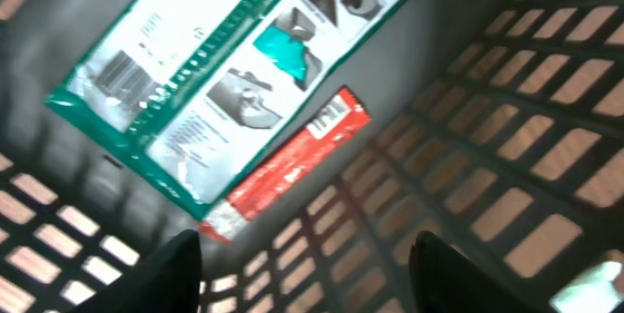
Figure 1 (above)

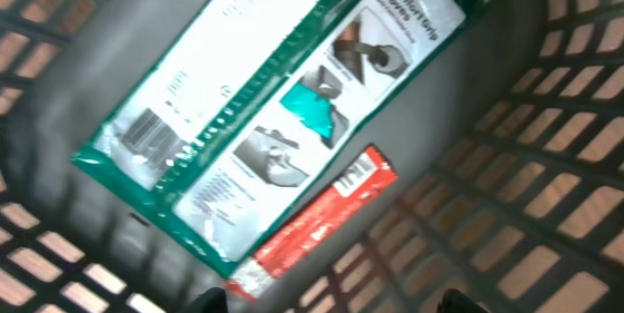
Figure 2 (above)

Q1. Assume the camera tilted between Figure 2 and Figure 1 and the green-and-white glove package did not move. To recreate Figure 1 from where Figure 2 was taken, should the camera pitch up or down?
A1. down

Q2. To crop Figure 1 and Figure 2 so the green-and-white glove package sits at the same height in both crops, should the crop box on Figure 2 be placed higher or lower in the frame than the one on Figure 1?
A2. lower

